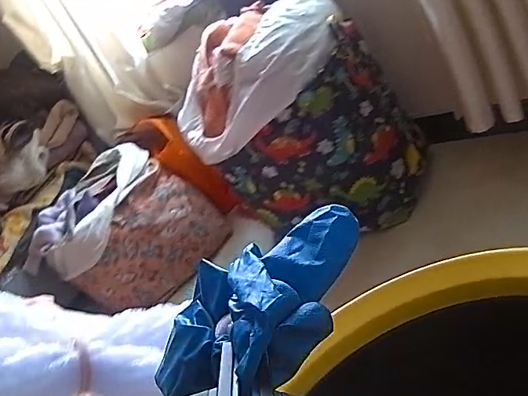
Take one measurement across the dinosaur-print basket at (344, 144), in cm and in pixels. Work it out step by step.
Actual size: about 47.1 cm
Edge pixels: (280, 232), (393, 95)
Apparent size = sqrt((393 - 280)^2 + (232 - 95)^2) = 178 px
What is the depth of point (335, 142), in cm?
106.3
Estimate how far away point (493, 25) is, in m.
0.901
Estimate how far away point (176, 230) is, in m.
1.502
